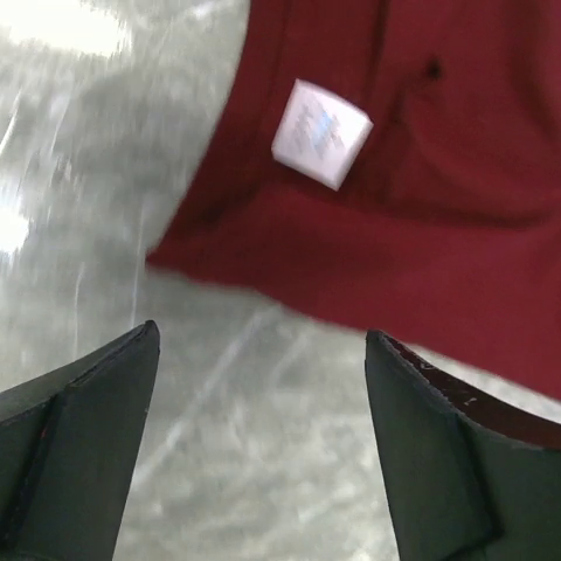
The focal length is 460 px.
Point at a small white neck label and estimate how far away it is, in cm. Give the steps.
Pixel: (323, 131)
Endpoints: (300, 171), (338, 96)
Apparent size = √((338 − 300)² + (171 − 96)²) = 84 px
Real size ≈ 3.2 cm
Depth = focal length × real size / apparent size = 460 × 3.2 / 84 = 17.5 cm
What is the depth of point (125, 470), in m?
0.120
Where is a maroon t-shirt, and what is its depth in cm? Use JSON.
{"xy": [549, 303], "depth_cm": 28.3}
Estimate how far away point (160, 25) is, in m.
0.162
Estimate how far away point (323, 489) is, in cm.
28.4
